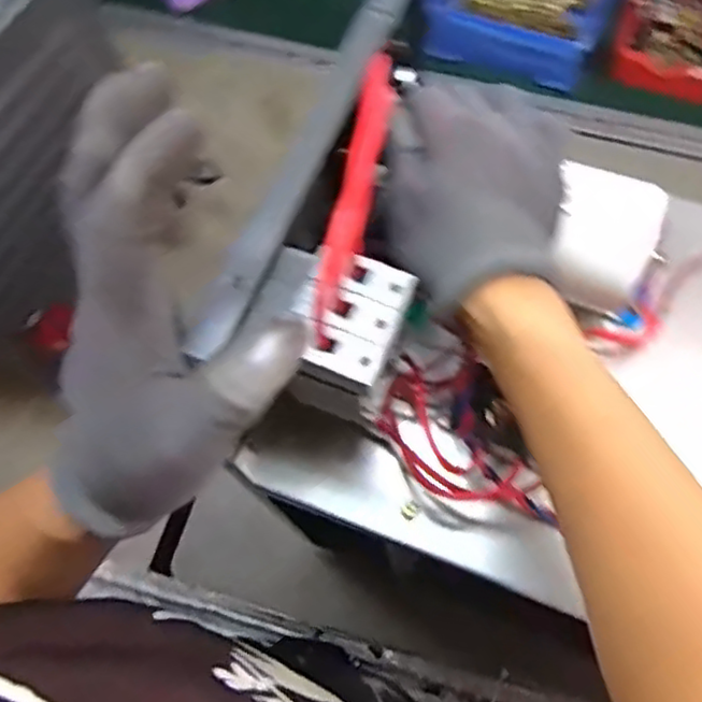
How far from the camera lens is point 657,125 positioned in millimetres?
829

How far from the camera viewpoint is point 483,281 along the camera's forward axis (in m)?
0.294

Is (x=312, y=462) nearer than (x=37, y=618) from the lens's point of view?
No

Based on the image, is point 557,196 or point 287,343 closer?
point 287,343

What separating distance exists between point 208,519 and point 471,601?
24.9 cm

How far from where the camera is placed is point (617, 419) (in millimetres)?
278

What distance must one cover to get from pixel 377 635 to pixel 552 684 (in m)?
0.154

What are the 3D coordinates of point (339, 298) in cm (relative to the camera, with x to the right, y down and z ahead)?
(-0.5, -2.3, 30.2)

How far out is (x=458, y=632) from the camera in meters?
0.657

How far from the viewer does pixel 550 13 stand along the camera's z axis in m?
0.893

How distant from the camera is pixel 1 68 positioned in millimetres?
513

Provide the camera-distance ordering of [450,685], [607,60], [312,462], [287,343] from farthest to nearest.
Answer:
[607,60], [450,685], [312,462], [287,343]

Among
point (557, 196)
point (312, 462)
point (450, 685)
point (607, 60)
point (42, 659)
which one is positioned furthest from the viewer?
point (607, 60)

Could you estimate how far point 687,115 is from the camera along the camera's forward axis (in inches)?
32.27

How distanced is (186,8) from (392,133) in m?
0.795

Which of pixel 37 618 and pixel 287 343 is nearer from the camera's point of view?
pixel 287 343

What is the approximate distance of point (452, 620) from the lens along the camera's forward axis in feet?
2.155

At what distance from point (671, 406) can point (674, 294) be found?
68 millimetres

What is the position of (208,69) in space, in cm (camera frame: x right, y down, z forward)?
(-18.1, -35.7, 88.8)

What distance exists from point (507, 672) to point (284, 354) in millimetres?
517

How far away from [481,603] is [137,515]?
1.456 ft

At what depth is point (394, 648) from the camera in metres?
0.667

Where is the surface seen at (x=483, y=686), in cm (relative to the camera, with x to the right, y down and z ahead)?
(11.7, 28.8, 65.1)
